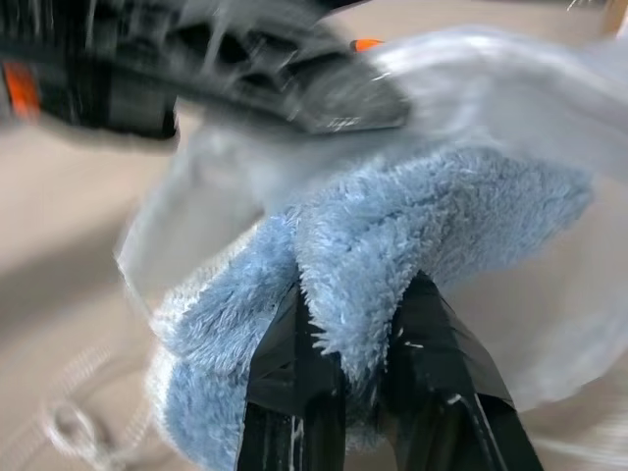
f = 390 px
[request] Which would the camera see as farther away: the spot at pixel (246, 89) or the spot at pixel (378, 254)? Reply in plain English.
[reply] Looks like the spot at pixel (246, 89).
[request] Find a blue towel. Give the pixel, then the depth in inches.
[reply] (412, 217), 2.8in
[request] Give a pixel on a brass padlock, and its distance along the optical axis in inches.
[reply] I don't see any brass padlock in this image.
